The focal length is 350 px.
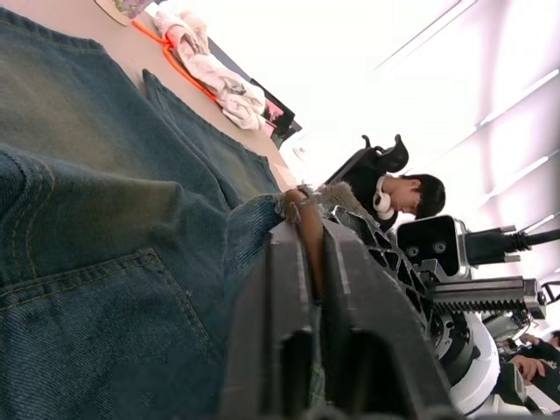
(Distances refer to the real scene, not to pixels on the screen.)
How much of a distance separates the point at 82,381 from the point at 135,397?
0.076 feet

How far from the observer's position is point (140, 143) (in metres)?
0.283

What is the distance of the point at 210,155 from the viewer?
42.3 centimetres

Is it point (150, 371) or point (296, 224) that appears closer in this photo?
point (296, 224)

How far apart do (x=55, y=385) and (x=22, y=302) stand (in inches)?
1.37

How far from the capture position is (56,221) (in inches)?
6.42

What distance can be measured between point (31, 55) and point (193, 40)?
15.65 inches

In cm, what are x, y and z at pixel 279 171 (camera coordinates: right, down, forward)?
(0.0, -7.8, 71.1)

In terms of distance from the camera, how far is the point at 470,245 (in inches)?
8.21

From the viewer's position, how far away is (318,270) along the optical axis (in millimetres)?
82

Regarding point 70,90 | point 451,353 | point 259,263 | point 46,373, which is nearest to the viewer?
point 259,263

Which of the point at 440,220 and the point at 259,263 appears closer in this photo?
the point at 259,263

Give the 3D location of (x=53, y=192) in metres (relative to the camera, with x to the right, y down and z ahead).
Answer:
(-0.107, -0.008, 0.161)

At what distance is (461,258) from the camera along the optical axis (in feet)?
0.666

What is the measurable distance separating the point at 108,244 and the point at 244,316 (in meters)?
0.150

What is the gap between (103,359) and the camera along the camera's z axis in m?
0.145

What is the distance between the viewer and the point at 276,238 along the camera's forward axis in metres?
0.083

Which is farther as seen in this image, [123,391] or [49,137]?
[49,137]

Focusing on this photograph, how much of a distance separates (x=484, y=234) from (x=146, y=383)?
201 mm

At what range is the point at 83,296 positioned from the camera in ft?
0.511

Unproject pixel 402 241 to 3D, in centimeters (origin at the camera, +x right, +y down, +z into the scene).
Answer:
(8.1, 2.1, 22.5)

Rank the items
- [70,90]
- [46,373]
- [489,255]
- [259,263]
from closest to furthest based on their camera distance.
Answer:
[259,263], [46,373], [489,255], [70,90]

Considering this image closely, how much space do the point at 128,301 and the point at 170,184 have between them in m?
0.115
